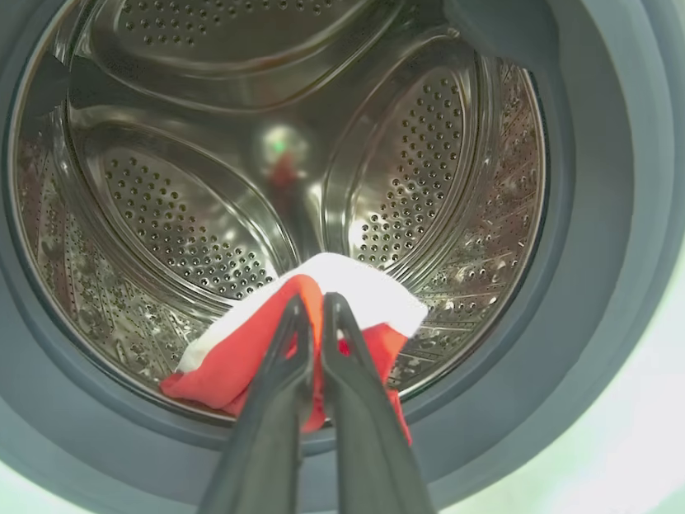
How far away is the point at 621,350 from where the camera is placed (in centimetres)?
19.9

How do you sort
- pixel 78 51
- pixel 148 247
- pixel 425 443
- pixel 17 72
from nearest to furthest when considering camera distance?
pixel 17 72 < pixel 425 443 < pixel 78 51 < pixel 148 247

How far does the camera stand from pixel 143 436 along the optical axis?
0.763 feet

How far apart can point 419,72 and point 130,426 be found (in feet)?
1.449

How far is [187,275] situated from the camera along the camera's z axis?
530 millimetres

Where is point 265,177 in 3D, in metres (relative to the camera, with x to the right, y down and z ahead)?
(-0.091, -0.094, 0.477)

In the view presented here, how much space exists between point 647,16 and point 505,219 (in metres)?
0.323

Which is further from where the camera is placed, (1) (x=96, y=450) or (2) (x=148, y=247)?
(2) (x=148, y=247)

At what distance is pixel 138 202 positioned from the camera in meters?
0.487

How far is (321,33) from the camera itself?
16.45 inches

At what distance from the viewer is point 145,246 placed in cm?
50.9

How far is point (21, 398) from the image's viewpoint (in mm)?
173

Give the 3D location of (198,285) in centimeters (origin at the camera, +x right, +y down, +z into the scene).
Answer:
(-19.5, 3.8, 53.5)

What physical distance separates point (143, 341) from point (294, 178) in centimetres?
25.5

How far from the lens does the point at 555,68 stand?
0.186 metres

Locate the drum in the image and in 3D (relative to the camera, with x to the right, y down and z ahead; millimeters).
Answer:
(184,224), at (-202, -42, 506)

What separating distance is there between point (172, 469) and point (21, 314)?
0.120 m

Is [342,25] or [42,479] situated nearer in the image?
[42,479]
